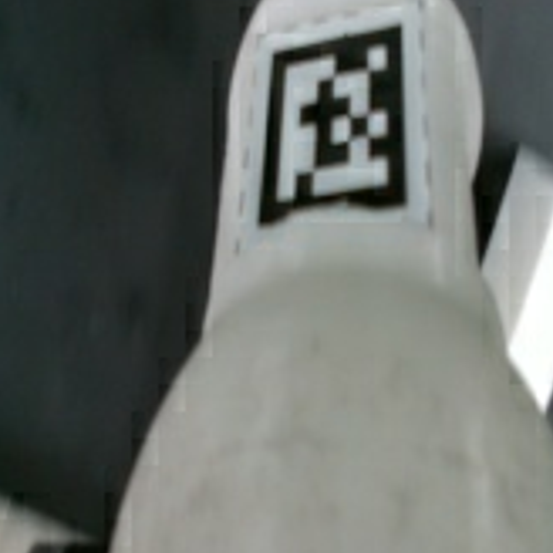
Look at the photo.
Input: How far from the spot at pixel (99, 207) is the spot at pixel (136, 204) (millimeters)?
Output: 13 mm
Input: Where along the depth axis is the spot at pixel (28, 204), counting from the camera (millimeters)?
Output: 188 mm
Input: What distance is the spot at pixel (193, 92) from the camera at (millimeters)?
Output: 184 mm
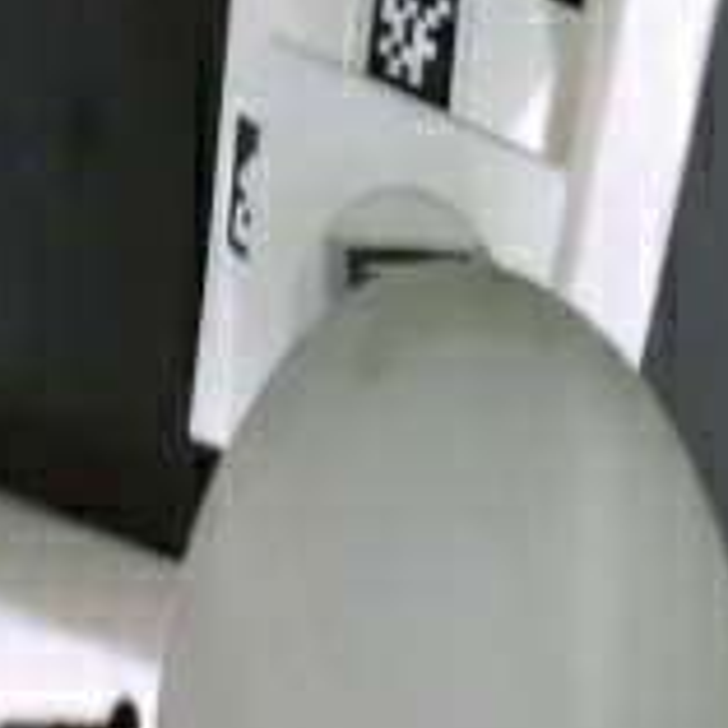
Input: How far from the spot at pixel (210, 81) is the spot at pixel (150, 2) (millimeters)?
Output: 17 mm
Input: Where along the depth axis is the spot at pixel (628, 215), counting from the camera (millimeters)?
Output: 164 mm
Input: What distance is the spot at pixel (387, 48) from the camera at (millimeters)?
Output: 170 mm
